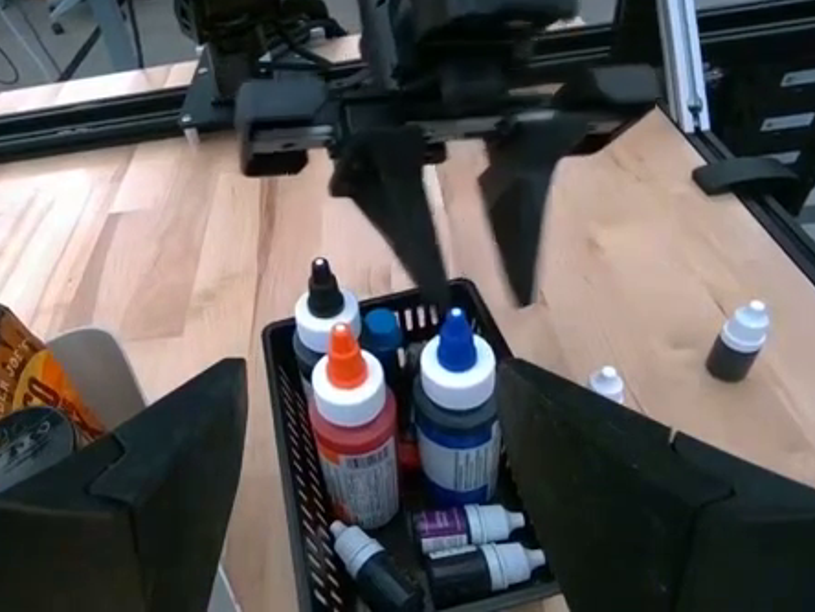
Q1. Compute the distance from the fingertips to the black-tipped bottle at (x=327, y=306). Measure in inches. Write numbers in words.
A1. Five inches

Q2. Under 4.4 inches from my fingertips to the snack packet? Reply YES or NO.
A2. NO

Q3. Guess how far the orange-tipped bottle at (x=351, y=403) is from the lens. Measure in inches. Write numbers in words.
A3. Eight inches

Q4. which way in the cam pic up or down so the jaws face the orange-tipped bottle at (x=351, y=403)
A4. Down

